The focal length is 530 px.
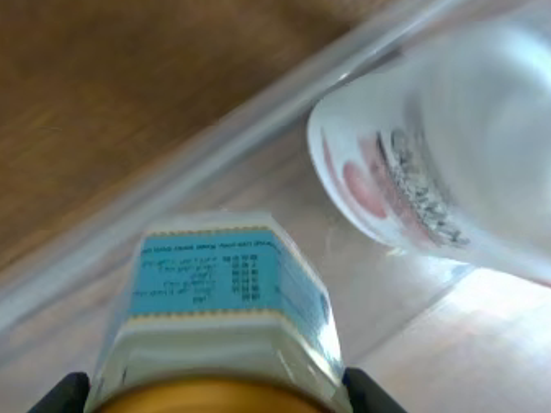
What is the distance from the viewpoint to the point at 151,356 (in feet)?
0.245

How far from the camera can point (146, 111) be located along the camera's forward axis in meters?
0.194

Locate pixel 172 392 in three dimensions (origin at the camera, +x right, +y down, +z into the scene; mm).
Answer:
(-14, 25, 70)

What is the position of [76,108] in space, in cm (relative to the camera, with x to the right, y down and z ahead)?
(-7.3, -3.6, 18.7)

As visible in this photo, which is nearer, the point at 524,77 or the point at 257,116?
the point at 524,77

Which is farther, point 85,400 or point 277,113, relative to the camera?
point 277,113

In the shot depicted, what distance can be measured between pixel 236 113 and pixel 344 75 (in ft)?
0.146

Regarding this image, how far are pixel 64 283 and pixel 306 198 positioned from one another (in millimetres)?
99

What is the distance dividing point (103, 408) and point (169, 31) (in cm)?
15.2

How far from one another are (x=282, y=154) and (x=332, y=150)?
41 millimetres

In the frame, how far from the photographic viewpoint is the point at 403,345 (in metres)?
0.232

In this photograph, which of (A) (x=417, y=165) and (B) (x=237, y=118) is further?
(B) (x=237, y=118)

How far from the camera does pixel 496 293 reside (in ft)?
0.787

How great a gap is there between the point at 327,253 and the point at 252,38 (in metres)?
0.089

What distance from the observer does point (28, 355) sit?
0.194m

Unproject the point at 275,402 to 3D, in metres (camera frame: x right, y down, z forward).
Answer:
(0.000, 0.026, 0.070)

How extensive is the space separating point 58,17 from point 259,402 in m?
0.164

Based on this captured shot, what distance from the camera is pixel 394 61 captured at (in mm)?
213

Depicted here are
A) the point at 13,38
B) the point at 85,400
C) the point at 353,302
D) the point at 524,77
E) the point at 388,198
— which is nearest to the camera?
the point at 85,400

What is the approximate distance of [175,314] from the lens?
0.080 metres

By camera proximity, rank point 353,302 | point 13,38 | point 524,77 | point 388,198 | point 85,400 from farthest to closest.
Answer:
1. point 353,302
2. point 13,38
3. point 388,198
4. point 524,77
5. point 85,400

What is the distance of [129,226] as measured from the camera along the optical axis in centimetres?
19.7

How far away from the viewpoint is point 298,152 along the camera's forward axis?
209mm
